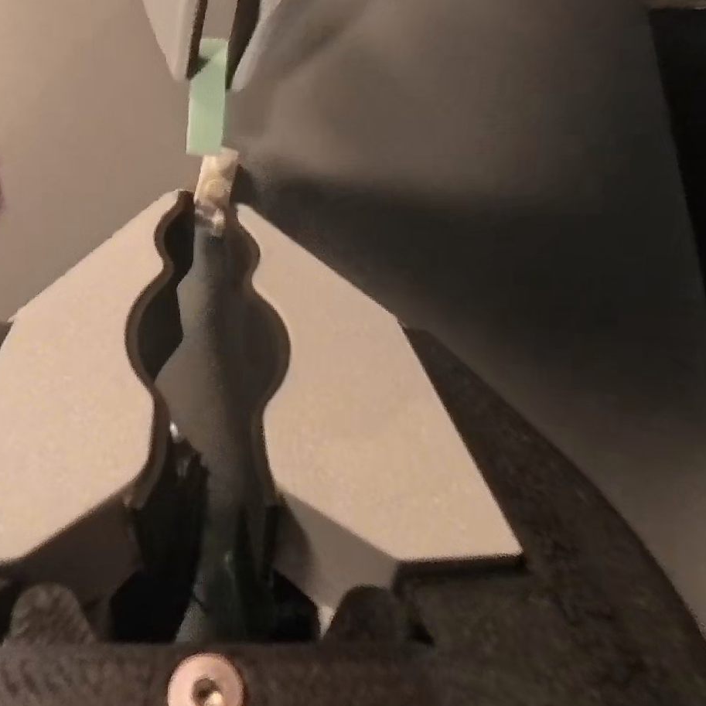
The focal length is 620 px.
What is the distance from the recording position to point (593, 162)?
17.1 centimetres

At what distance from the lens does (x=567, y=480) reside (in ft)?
0.271

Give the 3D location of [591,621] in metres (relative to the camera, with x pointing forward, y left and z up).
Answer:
(0.070, -0.021, -0.024)

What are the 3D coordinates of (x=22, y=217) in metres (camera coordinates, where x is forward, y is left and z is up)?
(0.139, 0.084, 0.034)

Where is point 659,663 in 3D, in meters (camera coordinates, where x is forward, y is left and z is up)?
(0.068, -0.025, -0.027)

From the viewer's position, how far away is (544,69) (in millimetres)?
172

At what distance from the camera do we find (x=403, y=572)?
0.228 feet

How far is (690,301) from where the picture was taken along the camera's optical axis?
171 mm

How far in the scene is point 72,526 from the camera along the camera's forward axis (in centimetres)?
6.4

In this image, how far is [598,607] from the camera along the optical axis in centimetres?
7.1

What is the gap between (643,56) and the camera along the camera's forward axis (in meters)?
0.178

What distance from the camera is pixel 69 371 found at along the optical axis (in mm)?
81
